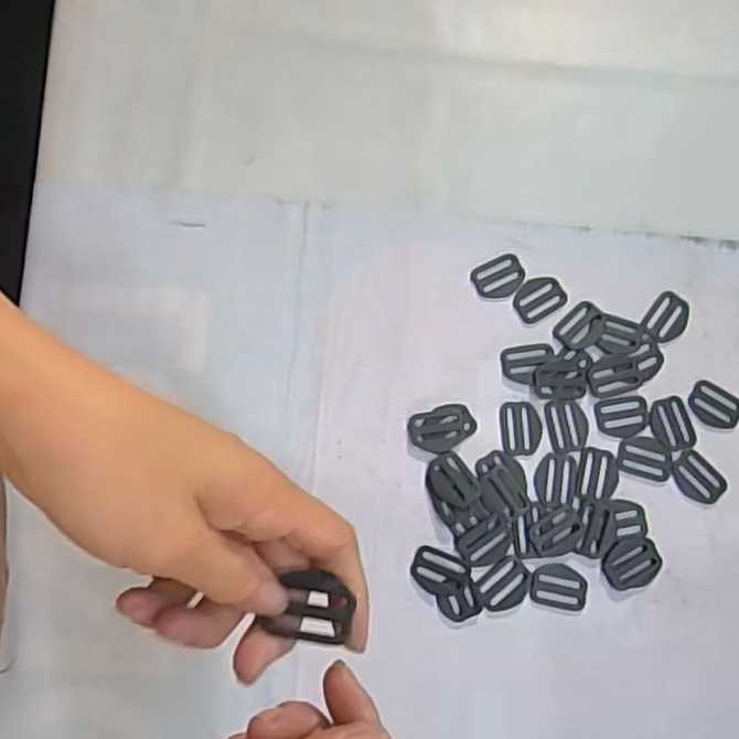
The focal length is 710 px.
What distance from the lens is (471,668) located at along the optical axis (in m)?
0.39

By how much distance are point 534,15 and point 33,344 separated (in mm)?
390

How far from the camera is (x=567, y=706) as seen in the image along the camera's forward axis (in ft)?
1.29

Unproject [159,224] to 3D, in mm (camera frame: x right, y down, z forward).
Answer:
(-130, -89, 435)

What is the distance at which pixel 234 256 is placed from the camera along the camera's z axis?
434mm

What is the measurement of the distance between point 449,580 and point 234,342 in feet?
0.62

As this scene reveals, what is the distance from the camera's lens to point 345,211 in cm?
43.7

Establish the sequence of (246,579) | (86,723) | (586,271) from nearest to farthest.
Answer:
(246,579), (86,723), (586,271)

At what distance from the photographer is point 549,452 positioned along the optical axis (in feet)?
1.38

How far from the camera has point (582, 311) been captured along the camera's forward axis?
435mm

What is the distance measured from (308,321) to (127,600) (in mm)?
227

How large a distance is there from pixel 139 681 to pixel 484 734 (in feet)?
0.63

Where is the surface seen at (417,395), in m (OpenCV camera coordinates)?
(0.029, 0.016, 0.422)

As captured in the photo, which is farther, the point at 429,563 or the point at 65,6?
the point at 65,6

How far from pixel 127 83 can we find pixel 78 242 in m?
0.11

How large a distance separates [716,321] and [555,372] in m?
0.11

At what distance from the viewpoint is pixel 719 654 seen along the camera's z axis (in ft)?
1.31

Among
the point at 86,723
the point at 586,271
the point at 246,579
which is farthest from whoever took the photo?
the point at 586,271

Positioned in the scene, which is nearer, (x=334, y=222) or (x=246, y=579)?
(x=246, y=579)

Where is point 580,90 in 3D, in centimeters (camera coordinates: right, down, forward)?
(13.8, -18.2, 46.0)

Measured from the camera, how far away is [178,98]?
450 mm

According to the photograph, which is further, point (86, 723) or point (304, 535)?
point (86, 723)

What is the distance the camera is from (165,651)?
15.43 inches
